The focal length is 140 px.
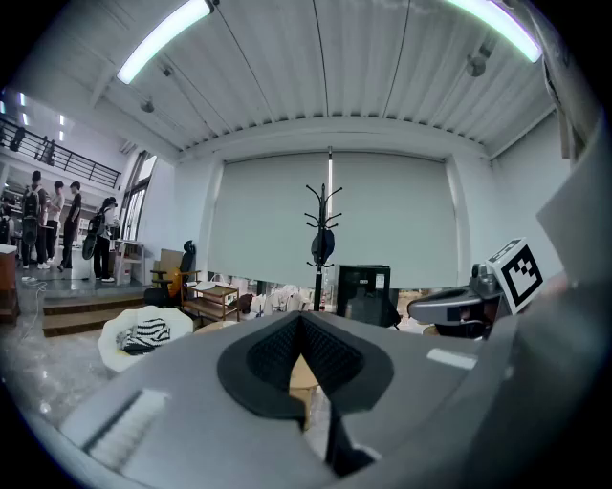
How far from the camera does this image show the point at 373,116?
4.696 ft

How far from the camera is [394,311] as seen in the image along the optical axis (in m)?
1.272

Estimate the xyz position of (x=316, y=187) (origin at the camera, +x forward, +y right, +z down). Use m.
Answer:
(1.771, 0.190, -0.680)

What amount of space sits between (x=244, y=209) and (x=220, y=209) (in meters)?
0.456

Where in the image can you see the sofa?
[142,334]

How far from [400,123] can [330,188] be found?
1.349 m

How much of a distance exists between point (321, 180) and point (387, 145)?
1.081m

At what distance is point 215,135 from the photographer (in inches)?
73.27

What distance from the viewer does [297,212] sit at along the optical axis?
1778 mm

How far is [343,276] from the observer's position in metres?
1.015

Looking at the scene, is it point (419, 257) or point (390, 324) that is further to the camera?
point (419, 257)

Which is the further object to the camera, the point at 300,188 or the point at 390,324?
the point at 300,188

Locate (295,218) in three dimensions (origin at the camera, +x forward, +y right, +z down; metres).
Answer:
(1.776, -0.089, -0.280)

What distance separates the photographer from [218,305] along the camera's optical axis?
59.58 inches

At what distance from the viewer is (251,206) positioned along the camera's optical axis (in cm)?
192.0

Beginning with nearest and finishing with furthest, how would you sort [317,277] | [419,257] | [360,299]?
1. [360,299]
2. [317,277]
3. [419,257]

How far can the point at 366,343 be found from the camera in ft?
0.197

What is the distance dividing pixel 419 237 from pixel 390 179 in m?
0.819
